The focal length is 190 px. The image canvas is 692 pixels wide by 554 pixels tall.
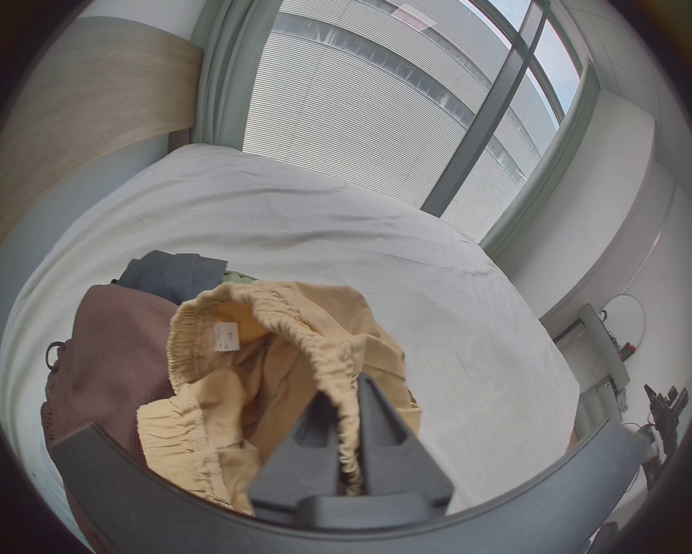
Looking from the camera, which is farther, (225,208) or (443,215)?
(443,215)

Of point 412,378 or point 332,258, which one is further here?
point 332,258

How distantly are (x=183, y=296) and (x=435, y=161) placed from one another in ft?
5.02

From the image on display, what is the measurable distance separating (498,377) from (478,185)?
1.47 m

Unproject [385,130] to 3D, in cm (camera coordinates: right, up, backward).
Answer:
(23.9, 87.9, -93.5)

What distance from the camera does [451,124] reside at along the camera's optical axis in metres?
0.94

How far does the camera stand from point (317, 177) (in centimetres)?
80.4

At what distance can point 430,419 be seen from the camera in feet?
0.72

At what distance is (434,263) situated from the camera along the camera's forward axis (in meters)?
0.60

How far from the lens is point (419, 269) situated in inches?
20.33

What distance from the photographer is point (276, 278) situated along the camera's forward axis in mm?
295

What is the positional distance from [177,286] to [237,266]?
0.12 meters

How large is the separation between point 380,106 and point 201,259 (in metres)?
1.19

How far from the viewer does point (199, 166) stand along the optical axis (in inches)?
18.55

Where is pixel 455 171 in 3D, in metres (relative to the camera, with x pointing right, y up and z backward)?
(0.796, 0.760, -1.122)

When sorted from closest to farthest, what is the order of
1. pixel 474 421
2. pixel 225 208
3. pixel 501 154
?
pixel 474 421 < pixel 225 208 < pixel 501 154

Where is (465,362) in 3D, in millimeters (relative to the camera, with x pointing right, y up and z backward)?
(249, -178, -328)

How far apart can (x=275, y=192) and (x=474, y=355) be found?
67.8 cm

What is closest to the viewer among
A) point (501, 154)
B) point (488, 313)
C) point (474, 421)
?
point (474, 421)

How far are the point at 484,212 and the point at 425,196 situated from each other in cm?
62.3

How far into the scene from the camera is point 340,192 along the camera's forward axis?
29.43 inches

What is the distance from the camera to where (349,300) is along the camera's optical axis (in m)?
0.22

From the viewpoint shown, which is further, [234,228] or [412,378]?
[234,228]
